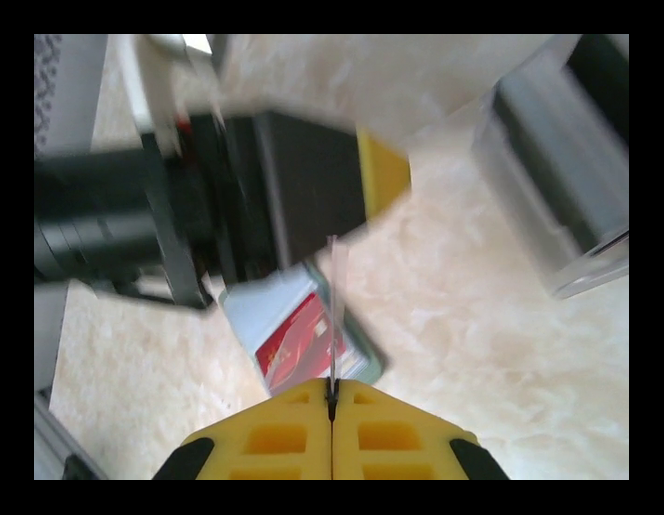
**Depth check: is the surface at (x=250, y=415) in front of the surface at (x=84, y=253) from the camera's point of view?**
yep

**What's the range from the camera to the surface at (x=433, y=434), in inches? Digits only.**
2.5

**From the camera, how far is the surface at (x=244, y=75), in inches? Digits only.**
14.7

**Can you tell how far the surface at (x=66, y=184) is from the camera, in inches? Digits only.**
5.2

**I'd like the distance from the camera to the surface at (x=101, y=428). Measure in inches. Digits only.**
19.3

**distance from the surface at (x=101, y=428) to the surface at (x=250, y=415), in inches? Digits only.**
21.7

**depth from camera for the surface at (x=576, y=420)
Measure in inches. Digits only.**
7.4

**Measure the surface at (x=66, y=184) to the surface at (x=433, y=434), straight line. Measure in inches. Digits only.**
5.7

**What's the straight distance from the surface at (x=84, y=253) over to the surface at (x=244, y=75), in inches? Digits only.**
11.9

